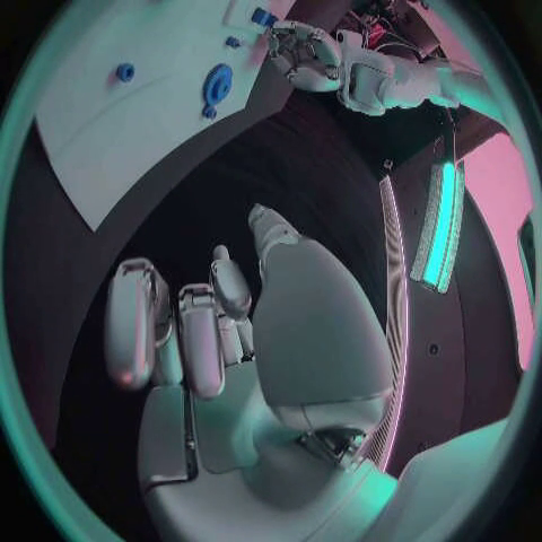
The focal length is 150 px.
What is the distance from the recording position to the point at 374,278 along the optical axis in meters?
1.36

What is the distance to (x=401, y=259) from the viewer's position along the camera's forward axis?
5.153 feet

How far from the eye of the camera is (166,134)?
16.0cm

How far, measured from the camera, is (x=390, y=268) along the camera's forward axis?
1.66m

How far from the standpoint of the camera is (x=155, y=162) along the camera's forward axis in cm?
17.4

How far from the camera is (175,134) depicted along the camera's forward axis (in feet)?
0.58

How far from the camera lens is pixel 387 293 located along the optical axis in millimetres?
1550
